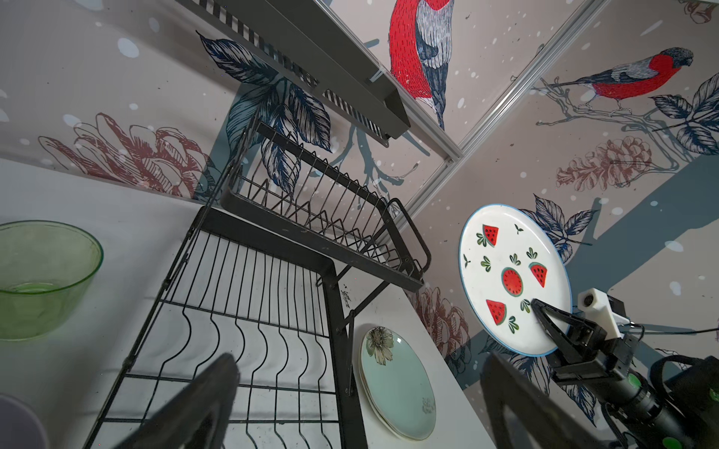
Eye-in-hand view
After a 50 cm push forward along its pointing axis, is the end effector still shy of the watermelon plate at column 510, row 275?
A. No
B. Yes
A
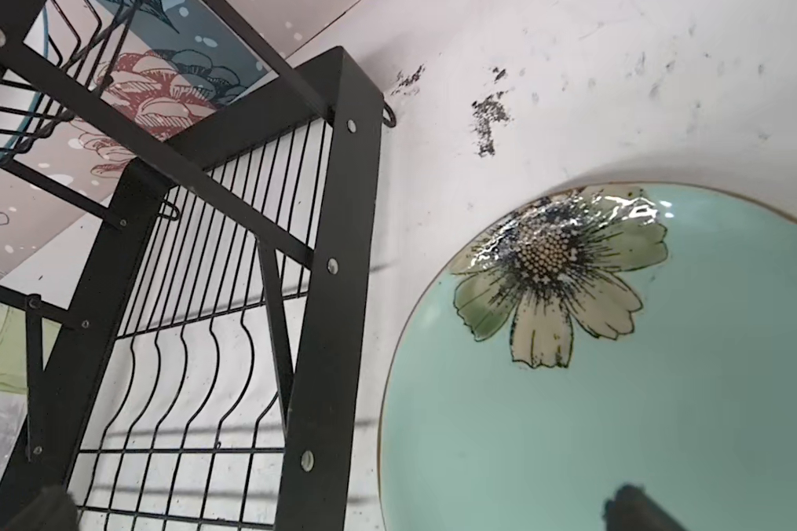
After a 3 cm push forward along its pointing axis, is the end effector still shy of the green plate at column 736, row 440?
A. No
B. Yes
B
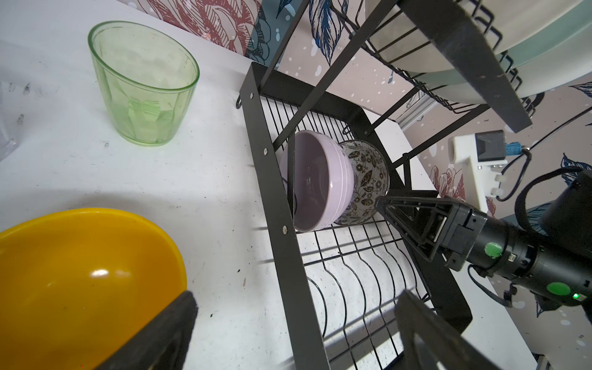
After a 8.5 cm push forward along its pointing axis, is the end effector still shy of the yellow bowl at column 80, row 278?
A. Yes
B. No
B
